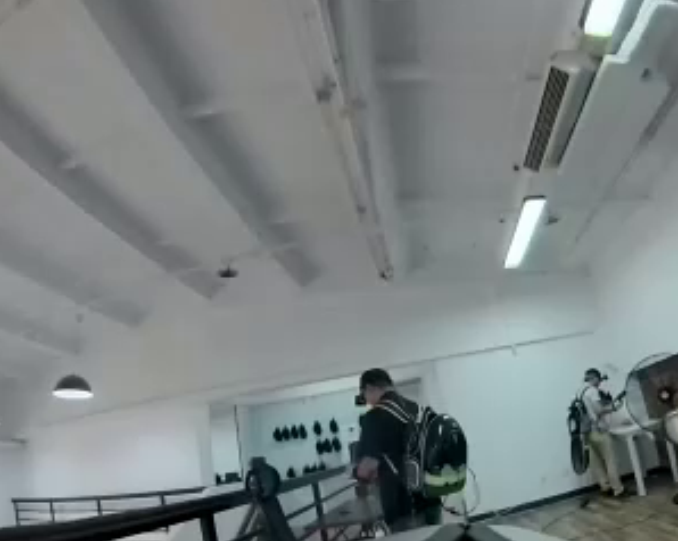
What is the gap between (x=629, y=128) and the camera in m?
1.91

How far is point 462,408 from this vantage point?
3947mm

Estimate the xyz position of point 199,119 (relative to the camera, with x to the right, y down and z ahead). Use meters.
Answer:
(-1.168, -1.235, 2.922)

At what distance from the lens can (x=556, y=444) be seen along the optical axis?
10.891ft

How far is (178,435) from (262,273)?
2.69 m

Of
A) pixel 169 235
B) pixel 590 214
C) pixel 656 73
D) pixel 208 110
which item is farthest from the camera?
pixel 169 235

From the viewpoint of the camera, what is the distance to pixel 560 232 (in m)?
3.73

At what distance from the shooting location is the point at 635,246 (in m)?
3.10

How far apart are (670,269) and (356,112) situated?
3.32m

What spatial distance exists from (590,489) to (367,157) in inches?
181.00

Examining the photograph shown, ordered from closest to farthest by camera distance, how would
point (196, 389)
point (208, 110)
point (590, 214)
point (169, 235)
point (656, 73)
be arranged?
1. point (656, 73)
2. point (208, 110)
3. point (590, 214)
4. point (169, 235)
5. point (196, 389)

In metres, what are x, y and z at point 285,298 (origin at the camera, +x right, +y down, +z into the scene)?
(-0.799, 0.409, 5.365)

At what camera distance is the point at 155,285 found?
5.13 metres

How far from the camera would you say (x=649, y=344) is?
2750mm

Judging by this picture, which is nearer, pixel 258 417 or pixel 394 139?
pixel 394 139

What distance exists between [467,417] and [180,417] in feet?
13.82

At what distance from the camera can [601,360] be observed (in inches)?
142.54

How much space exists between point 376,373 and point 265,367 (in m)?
3.35

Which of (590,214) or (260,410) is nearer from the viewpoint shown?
(590,214)

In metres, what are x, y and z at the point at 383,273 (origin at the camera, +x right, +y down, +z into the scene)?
(0.585, 0.037, 4.734)

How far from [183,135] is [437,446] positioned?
295.2 centimetres

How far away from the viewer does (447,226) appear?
4.08 metres

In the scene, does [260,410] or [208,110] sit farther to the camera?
[260,410]
